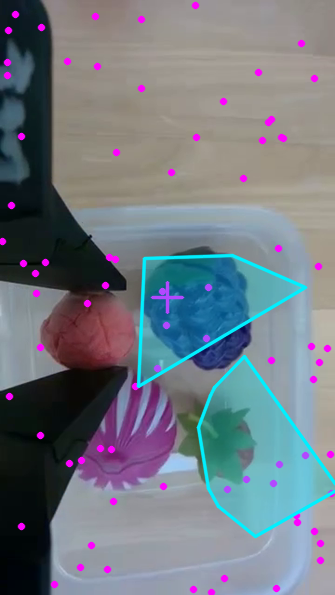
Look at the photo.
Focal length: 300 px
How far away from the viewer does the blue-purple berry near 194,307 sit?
12.1 cm
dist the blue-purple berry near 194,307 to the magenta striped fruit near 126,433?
6.2 cm
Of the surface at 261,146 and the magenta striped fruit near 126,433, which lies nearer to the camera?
the magenta striped fruit near 126,433
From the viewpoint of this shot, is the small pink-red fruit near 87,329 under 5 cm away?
nope
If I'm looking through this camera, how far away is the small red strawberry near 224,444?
14.6 cm
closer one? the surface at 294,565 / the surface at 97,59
the surface at 294,565
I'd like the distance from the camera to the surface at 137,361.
16.7 cm
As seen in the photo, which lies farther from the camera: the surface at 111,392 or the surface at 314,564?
the surface at 314,564
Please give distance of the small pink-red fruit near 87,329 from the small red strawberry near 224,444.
9.7 cm
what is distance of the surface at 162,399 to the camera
14.0 cm
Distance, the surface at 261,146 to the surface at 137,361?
13.7 cm
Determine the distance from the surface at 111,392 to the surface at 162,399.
5.7 cm
